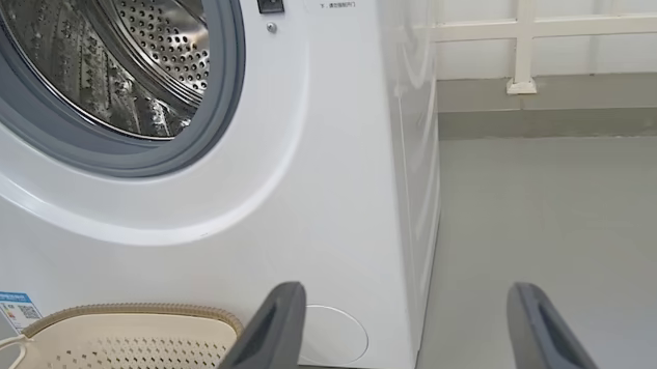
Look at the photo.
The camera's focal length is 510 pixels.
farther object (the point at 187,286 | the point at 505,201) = point at 505,201
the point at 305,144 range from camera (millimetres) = 468
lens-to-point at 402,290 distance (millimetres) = 526
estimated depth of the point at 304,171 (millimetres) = 482
